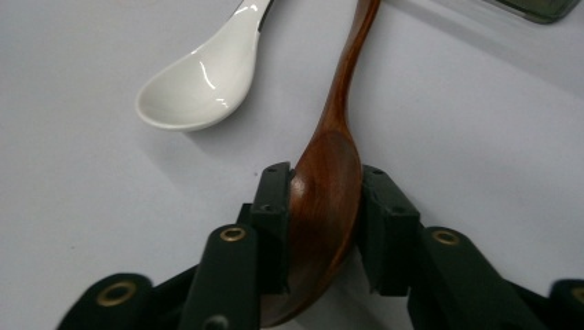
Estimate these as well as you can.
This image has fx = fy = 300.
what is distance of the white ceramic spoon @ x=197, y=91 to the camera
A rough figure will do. 128 mm from the camera.
